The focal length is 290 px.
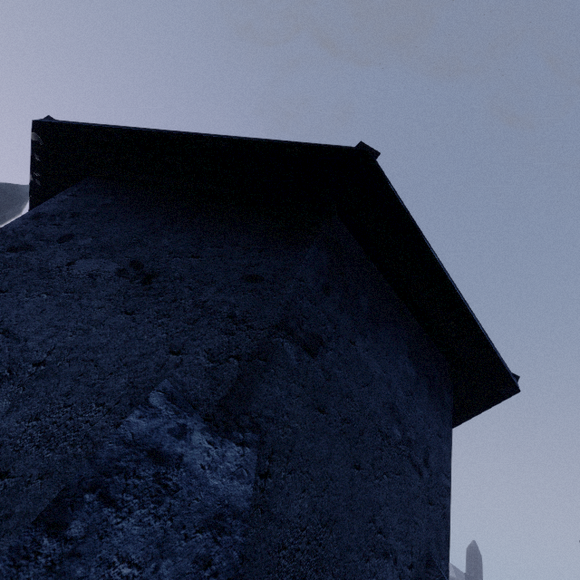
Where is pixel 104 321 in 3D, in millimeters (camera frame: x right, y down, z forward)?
(-1380, 233, 2160)

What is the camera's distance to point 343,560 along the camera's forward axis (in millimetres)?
1952

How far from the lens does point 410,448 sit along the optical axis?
112 inches

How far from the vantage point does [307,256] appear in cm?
253

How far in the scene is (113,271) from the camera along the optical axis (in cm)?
254

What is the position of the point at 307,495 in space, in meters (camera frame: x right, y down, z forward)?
(0.12, 1.34, 1.89)

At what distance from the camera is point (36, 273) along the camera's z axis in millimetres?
2590

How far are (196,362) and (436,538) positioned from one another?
2889mm

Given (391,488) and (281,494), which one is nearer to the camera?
(281,494)

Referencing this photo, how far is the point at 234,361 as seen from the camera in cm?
187

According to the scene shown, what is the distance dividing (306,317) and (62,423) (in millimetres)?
1670

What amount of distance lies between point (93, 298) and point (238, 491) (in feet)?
6.18

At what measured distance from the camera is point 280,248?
2.60 metres

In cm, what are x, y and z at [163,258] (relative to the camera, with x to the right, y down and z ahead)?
(-114, -28, 261)

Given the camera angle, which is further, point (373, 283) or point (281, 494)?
point (373, 283)

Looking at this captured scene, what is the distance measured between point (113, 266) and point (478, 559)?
5024 cm

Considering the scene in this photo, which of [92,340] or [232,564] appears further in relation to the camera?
[92,340]

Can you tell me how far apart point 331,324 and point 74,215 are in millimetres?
3065

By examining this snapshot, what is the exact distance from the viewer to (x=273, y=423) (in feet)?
6.07

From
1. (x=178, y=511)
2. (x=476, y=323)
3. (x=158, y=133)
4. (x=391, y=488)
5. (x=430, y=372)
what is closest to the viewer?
(x=178, y=511)

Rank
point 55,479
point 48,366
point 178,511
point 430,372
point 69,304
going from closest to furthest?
point 178,511 < point 55,479 < point 48,366 < point 69,304 < point 430,372

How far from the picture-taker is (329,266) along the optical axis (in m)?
2.71

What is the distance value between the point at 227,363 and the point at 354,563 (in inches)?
65.5
